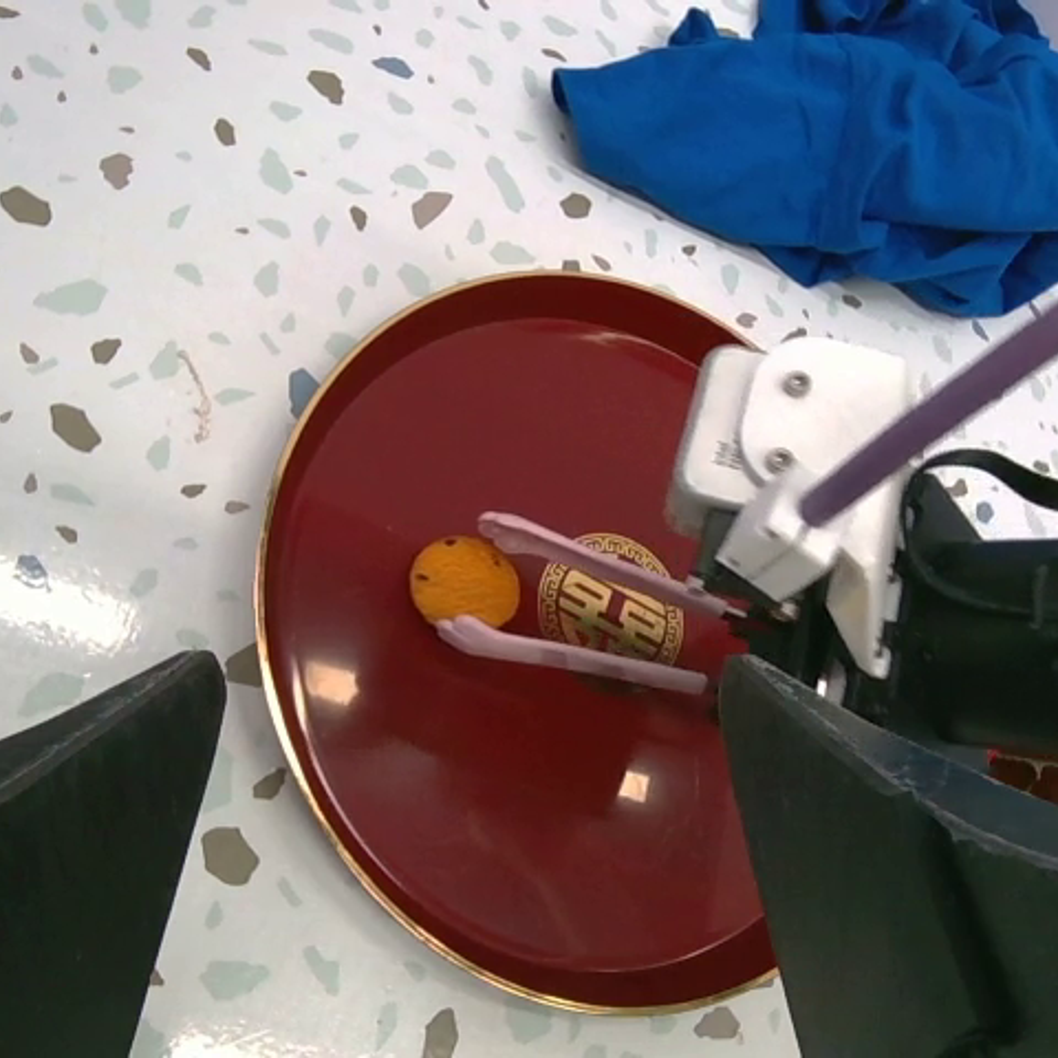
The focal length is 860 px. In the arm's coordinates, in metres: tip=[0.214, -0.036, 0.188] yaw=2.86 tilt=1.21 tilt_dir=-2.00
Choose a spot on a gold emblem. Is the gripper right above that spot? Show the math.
Gold emblem: pixel (583, 611)
Where the gripper would land: (309, 758)
Gap right in the image ~ 0.111 m
Gap up in the image ~ 0.064 m
Image right, in the arm's axes = (cos(yaw), sin(yaw)) = (cos(2.86), sin(2.86)) = (-0.961, 0.278)
Image up, in the arm's axes = (-sin(yaw), cos(yaw)) = (-0.278, -0.961)
Move = gap right * image right + gap up * image up = 0.111 * (-0.961, 0.278) + 0.064 * (-0.278, -0.961) = (-0.124, -0.031) m
Target = tip + move = (0.214, -0.036) + (-0.124, -0.031) = (0.090, -0.067) m
Length of the move = sqrt((-0.124)**2 + (-0.031)**2) = 0.128 m
Lined up (within 0.02 m)? 0.128 >= 0.02, so no
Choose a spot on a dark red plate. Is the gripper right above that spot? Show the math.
Dark red plate: pixel (538, 816)
Where the gripper would land: (309, 758)
Gap right in the image ~ 0.090 m
Gap up in the image ~ -0.018 m
Image right, in the arm's axes = (cos(yaw), sin(yaw)) = (cos(2.86), sin(2.86)) = (-0.961, 0.278)
Image up, in the arm's axes = (-sin(yaw), cos(yaw)) = (-0.278, -0.961)
Move = gap right * image right + gap up * image up = 0.090 * (-0.961, 0.278) + (-0.018) * (-0.278, -0.961) = (-0.081, 0.042) m
Target = tip + move = (0.214, -0.036) + (-0.081, 0.042) = (0.133, 0.006) m
Length of the move = sqrt((-0.081)**2 + 0.042**2) = 0.091 m
Lined up (within 0.02 m)? 0.091 >= 0.02, so no
